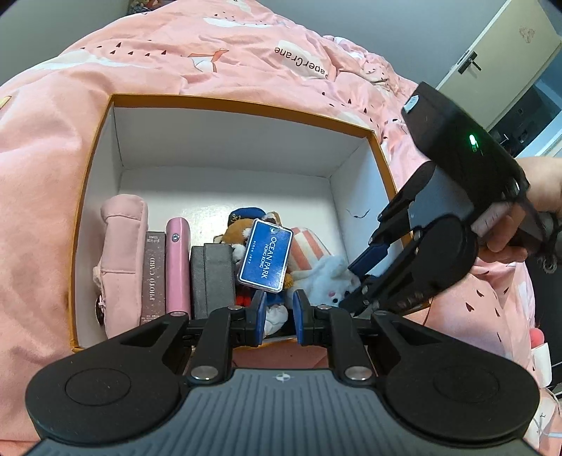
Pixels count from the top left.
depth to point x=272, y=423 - 4.1 centimetres
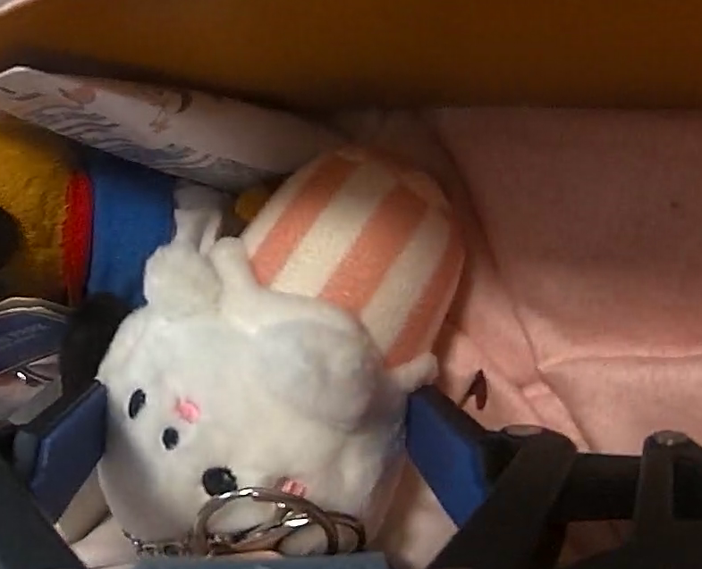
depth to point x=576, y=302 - 13.6 centimetres
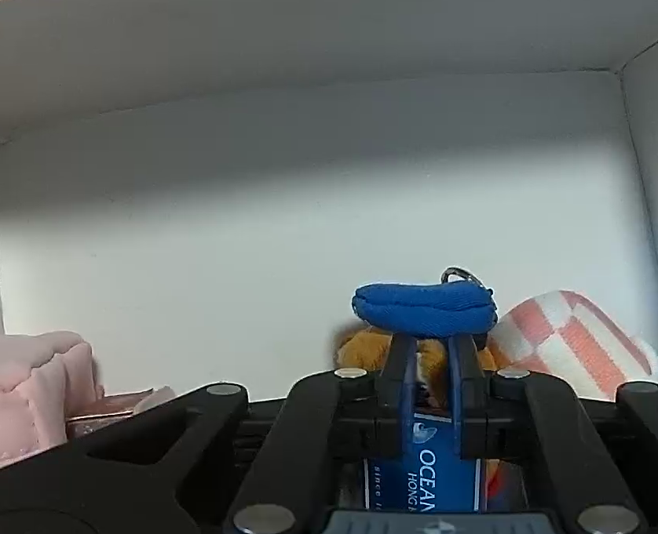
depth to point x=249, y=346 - 21.3 centimetres
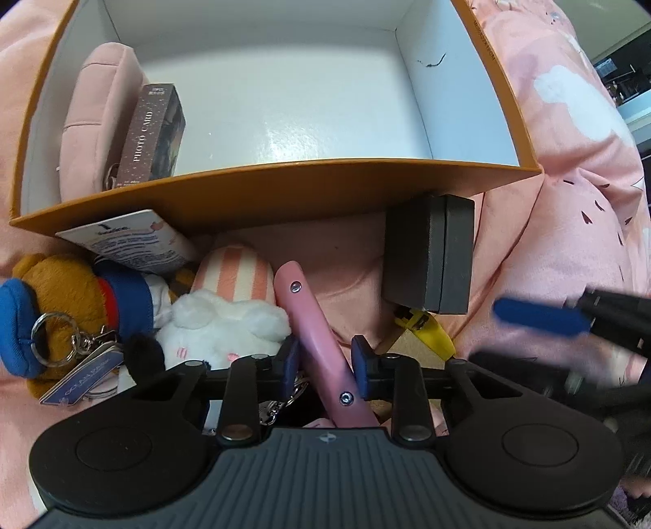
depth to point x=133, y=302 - 14.5 centimetres
